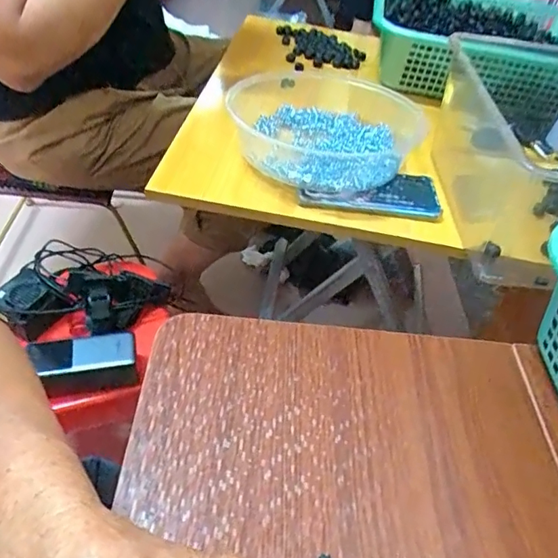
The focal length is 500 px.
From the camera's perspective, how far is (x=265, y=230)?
1144 mm

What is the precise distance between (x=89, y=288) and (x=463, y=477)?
508 mm

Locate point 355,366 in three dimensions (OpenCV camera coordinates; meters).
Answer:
(0.056, 0.064, 0.365)

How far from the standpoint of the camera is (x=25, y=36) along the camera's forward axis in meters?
0.591

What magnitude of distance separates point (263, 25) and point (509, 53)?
506 mm

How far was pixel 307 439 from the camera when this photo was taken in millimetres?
328

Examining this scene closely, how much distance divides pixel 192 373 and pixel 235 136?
0.659 meters

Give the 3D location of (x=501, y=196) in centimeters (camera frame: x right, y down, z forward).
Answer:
(28.2, -10.4, 63.0)

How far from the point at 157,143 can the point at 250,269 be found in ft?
1.677

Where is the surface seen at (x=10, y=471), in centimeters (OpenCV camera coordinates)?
(-12.5, 9.0, 23.1)

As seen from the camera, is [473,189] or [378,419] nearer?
[378,419]

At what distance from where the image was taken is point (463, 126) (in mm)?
781

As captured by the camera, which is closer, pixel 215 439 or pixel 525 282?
pixel 215 439

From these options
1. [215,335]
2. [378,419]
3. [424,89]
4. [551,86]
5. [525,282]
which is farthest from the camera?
[424,89]

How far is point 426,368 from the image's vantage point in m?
0.371

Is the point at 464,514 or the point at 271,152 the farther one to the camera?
the point at 271,152

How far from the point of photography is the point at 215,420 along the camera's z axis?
13.04 inches

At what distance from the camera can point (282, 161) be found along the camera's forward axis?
1.947 ft

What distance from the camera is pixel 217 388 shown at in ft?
1.145

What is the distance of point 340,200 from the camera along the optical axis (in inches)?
21.94

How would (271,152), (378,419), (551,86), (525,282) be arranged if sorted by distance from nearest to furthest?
1. (378,419)
2. (525,282)
3. (271,152)
4. (551,86)

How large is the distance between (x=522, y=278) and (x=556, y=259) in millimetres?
192

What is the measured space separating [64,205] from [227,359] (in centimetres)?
106.7
